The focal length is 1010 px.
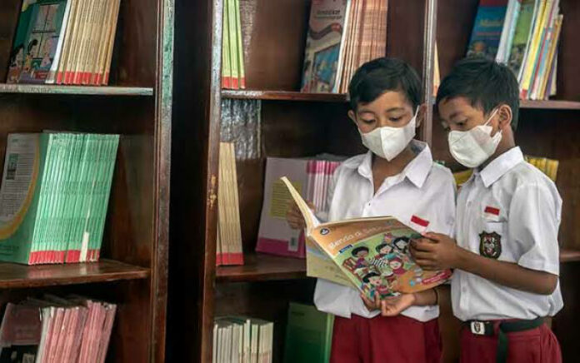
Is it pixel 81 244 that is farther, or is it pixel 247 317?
pixel 247 317

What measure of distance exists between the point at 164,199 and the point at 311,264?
0.36 meters

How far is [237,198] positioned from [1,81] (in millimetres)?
660

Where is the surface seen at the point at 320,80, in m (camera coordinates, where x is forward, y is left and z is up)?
(2.70, -0.08, 0.27)

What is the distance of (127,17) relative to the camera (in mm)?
2393

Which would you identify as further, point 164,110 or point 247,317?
point 247,317

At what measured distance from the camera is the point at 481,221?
2211mm

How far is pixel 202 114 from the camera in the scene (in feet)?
7.74

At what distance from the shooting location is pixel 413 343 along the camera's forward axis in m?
2.30

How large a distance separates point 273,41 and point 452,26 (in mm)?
595

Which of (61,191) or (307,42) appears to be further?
(307,42)

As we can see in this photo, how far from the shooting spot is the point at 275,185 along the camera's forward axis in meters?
2.79

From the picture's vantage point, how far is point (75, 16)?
7.52 feet

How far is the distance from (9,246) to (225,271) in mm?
512

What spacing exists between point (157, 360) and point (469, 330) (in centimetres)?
72

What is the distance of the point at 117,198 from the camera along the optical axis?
2420 mm

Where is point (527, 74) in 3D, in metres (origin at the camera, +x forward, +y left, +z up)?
(2.93, -0.69, 0.31)

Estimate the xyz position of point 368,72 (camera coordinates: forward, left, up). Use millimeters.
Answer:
(2322, -181, 251)

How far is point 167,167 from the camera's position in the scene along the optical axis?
229 cm

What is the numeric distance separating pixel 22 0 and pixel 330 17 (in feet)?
2.61

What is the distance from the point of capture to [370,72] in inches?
91.0
